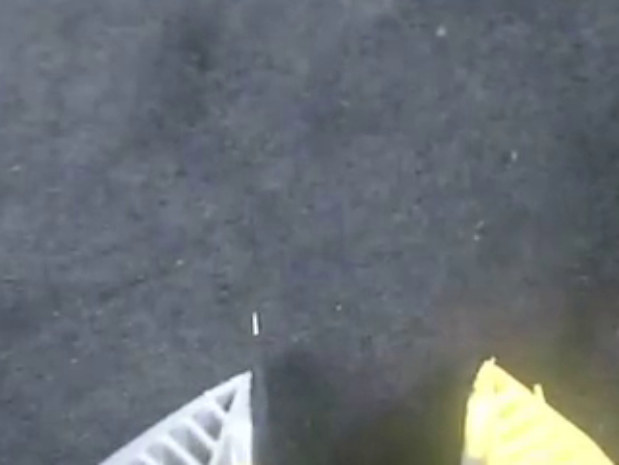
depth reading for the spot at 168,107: 11.8 cm.
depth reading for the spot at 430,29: 11.7 cm.
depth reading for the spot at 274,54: 11.7 cm.
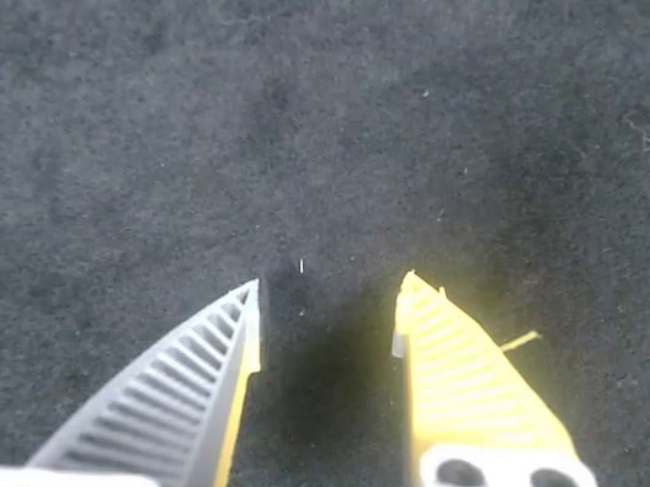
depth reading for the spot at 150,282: 12.9 cm.
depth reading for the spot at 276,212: 12.6 cm.
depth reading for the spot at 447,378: 9.8 cm.
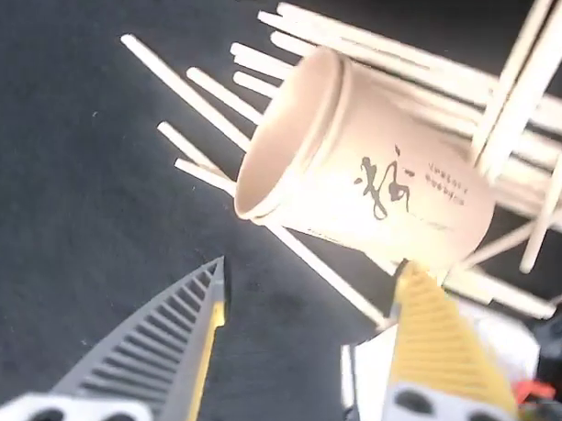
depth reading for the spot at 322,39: 19.9 cm.
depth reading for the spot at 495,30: 19.4 cm.
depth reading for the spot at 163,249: 24.1 cm.
